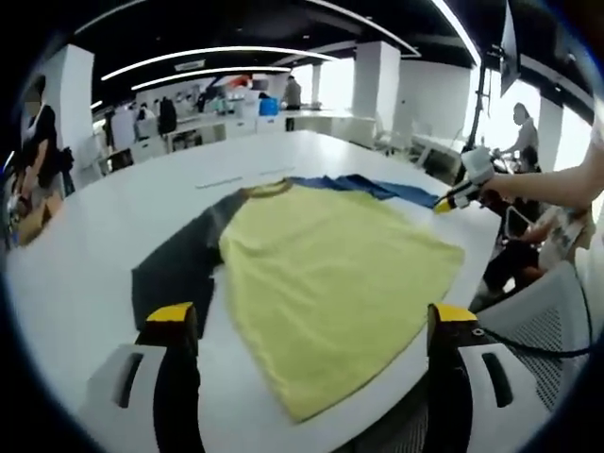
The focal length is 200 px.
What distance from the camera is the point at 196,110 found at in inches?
165.61

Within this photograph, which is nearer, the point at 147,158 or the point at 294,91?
the point at 147,158

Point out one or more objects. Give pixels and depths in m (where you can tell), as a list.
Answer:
- garment [330,275]: 0.256 m
- white table [85,275]

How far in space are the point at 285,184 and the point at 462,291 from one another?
0.43m

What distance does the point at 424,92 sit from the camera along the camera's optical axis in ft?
11.44

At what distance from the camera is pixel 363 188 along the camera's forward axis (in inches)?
18.83

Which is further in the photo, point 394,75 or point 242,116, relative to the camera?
point 394,75

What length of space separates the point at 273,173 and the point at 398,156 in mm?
2713

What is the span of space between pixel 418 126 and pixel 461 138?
2243 mm

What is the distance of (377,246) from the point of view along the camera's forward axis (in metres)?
0.31

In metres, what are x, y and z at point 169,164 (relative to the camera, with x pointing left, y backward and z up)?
(0.579, -0.650, 0.236)

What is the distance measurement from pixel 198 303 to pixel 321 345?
0.15m

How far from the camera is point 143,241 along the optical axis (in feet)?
0.92

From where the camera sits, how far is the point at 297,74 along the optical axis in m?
5.42

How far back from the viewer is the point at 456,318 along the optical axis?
0.07 m

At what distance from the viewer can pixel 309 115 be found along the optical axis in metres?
2.68

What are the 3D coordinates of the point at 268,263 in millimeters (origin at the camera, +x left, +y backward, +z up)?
(57, -265, -57)

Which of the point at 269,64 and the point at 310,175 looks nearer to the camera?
the point at 310,175
